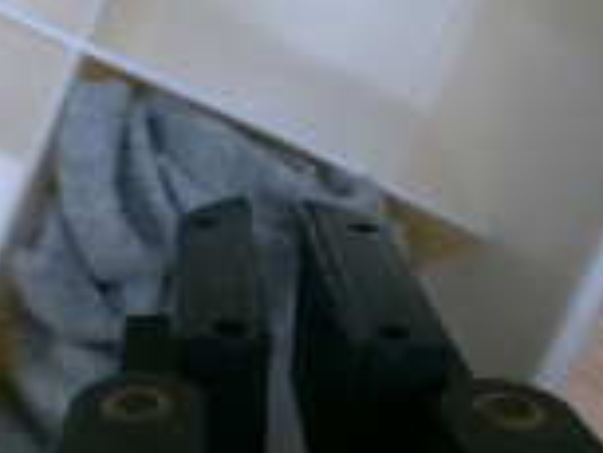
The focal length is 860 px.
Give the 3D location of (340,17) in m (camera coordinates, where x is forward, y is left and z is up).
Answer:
(0.157, -0.007, 0.038)

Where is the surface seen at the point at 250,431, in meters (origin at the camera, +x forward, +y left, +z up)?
(0.078, 0.005, -0.019)

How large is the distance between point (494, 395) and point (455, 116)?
0.289ft

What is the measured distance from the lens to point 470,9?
6.26 inches

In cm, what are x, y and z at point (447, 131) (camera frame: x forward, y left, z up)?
(15.3, -2.5, 1.6)

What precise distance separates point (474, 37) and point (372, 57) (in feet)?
0.060

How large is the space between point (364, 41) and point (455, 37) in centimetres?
1.6

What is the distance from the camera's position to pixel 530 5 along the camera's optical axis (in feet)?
0.462

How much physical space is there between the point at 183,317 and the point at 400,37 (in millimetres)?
95

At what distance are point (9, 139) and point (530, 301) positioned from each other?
98mm

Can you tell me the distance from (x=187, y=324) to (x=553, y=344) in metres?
0.035

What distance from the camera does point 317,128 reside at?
0.158 meters

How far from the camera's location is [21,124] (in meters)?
0.151

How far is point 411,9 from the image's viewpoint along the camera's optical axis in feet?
0.521

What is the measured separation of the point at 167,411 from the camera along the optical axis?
0.068 m

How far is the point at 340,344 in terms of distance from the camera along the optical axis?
0.258 feet

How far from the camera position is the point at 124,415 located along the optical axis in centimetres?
6.8

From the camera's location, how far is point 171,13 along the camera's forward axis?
153 millimetres
